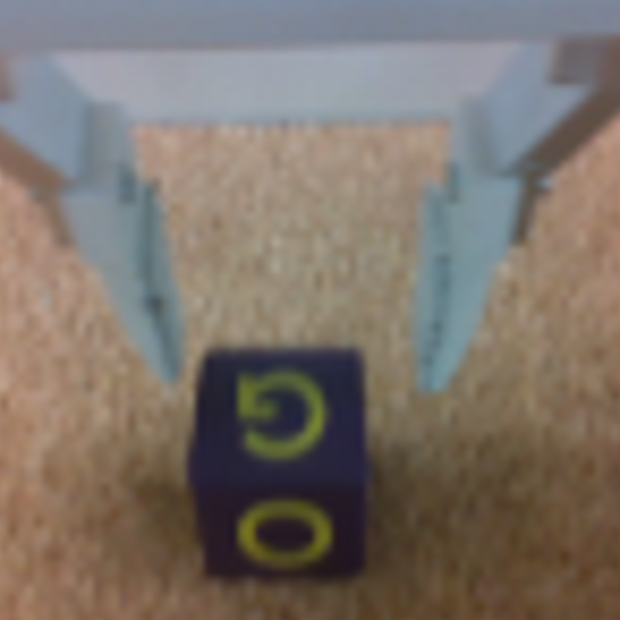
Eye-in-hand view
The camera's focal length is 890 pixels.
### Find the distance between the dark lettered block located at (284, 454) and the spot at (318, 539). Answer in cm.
2.1 cm.

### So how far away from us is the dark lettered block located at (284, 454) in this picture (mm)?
175 mm.

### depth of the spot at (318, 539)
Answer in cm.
18.2 cm.

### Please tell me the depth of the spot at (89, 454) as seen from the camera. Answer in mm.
219 mm.

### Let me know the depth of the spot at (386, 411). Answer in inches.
8.8 in.

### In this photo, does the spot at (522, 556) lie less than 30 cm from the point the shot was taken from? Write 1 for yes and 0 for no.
1

